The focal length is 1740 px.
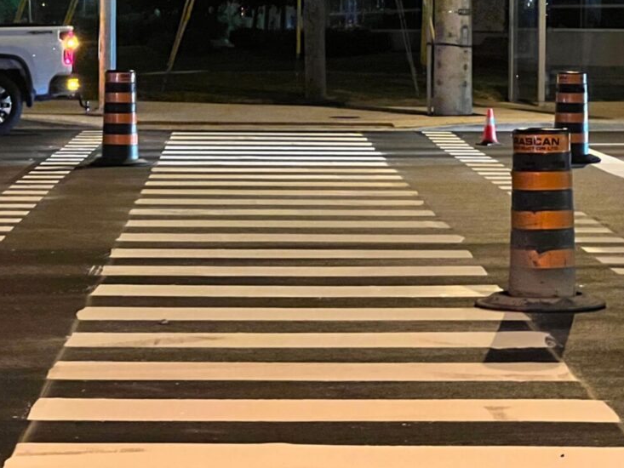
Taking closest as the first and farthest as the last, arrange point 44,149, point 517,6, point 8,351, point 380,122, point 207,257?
point 8,351
point 207,257
point 44,149
point 380,122
point 517,6

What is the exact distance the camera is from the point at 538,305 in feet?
32.7

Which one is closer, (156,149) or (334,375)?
(334,375)

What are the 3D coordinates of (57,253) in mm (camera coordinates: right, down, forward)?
(-1804, 136, 12298)

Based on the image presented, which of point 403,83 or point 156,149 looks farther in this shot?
point 403,83

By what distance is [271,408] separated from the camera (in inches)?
295

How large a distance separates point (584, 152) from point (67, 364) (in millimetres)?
12309

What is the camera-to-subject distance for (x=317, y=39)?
30744 mm

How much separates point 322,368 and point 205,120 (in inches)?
726

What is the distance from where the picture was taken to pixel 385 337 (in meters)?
9.17

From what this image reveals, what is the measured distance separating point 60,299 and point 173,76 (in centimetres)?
3189

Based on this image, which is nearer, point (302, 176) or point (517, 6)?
point (302, 176)

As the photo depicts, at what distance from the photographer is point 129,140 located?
18865mm

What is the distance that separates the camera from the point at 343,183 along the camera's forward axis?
17.4 meters

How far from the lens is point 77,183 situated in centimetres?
1708

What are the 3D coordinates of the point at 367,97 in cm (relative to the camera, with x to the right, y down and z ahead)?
(105, -260, 3309)

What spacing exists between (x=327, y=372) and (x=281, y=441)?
53.1 inches

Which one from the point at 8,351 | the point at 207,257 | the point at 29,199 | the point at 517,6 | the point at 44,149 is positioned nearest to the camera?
the point at 8,351

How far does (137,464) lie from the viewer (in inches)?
258

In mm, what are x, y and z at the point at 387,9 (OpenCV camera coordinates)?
(2523, -7471, 57953)

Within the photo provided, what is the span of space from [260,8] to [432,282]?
59.0m

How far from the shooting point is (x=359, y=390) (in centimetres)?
787

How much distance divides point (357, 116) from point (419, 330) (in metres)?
18.7
